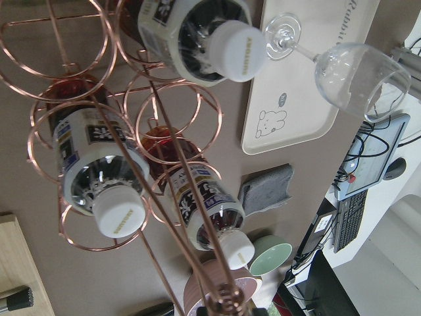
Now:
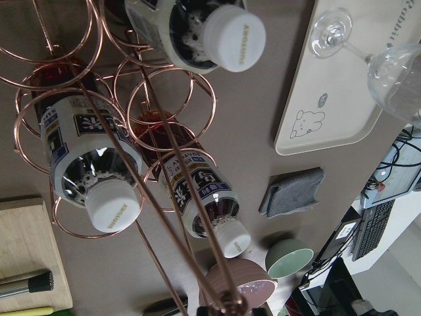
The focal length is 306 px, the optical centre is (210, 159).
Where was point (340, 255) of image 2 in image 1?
[322, 248]
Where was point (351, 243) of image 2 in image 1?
[331, 235]
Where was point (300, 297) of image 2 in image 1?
[286, 292]
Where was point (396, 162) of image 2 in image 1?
[363, 154]
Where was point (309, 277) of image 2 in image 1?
[294, 272]
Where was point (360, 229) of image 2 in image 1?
[338, 221]
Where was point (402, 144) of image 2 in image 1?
[366, 136]
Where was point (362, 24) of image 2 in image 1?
[310, 27]
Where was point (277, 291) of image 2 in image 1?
[262, 288]
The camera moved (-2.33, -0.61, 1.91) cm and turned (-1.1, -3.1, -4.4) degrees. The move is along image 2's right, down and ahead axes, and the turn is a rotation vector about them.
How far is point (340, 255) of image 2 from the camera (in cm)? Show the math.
Match in image 1: (322, 248)
Lens distortion: small
Without the rotation = (322, 248) rotated by (1.1, 3.1, 4.4) degrees = (333, 253)
Disparity in x = 333 − 340 = -7 px, too small to triangulate
Depth ≈ 126.9 cm
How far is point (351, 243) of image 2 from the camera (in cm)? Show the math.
Match in image 1: (331, 235)
Lens distortion: small
Without the rotation = (331, 235) rotated by (1.1, 3.1, 4.4) degrees = (344, 240)
Disparity in x = 344 − 351 = -7 px, too small to triangulate
Depth ≈ 124.9 cm
